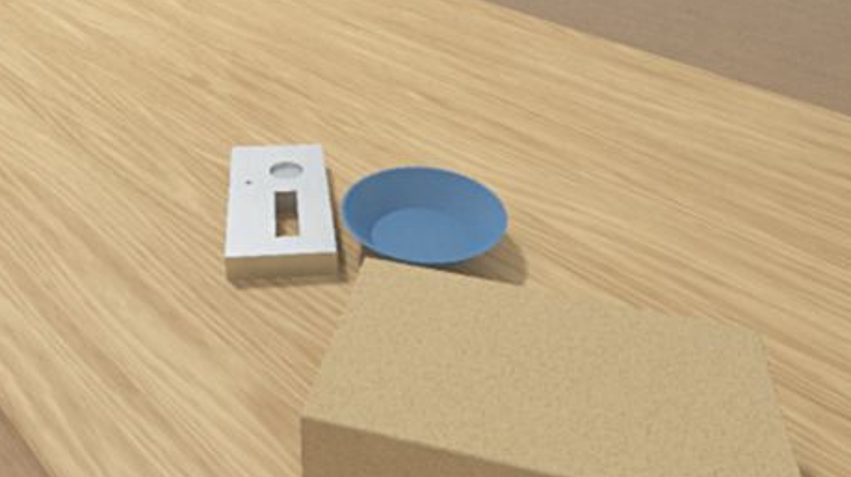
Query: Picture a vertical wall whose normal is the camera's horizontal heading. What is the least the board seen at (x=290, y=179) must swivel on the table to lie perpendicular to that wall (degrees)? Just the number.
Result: 14
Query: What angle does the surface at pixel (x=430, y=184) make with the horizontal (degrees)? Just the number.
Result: 50
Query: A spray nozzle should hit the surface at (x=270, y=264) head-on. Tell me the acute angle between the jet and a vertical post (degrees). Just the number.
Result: 88
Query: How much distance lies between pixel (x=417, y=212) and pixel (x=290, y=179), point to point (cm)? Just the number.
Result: 9.6
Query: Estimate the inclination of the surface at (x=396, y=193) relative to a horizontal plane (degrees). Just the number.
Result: 48
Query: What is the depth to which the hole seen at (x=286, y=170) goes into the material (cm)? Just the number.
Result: 0.5
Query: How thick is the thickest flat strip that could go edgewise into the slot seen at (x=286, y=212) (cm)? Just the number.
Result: 1.6
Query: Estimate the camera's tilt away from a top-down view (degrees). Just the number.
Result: 53
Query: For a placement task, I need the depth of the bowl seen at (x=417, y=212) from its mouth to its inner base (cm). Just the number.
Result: 2.2
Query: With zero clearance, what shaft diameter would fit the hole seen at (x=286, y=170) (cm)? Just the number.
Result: 2.5
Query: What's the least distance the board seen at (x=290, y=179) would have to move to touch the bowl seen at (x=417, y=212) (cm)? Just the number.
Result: 1.0
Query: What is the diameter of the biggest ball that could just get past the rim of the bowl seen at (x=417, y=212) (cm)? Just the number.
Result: 10.5
